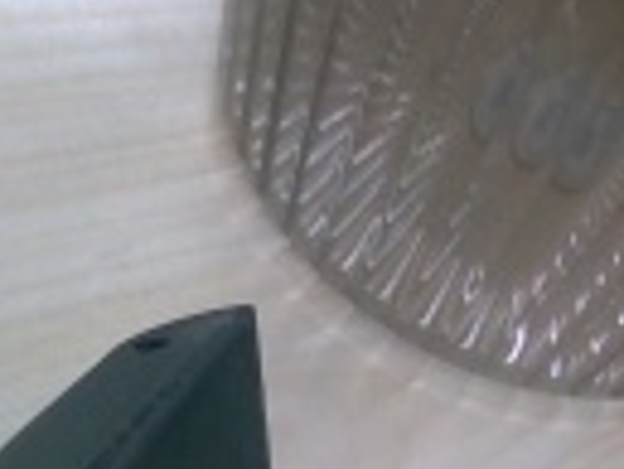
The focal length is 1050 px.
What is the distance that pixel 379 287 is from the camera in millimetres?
223

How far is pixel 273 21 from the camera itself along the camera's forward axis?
0.671 feet

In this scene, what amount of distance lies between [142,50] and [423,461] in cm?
11.8

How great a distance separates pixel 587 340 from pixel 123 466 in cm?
14.8

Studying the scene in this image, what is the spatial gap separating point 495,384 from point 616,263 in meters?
0.060

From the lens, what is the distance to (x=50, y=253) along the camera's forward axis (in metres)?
0.232

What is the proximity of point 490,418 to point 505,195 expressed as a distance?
69 millimetres

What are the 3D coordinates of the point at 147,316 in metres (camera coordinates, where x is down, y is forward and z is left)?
(0.017, 0.228, 0.032)

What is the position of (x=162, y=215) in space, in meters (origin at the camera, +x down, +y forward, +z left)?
(-0.004, 0.242, 0.031)

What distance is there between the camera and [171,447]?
8.4cm

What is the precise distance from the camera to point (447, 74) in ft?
0.551

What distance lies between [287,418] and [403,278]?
0.038 meters

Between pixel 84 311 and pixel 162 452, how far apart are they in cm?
14.8

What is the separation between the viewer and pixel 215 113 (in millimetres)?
259

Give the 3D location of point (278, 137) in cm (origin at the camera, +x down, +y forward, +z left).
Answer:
(-1.9, 22.3, 0.6)

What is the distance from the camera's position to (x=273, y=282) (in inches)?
9.36

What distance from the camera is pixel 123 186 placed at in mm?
244

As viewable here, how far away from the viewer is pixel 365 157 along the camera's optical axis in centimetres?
19.8
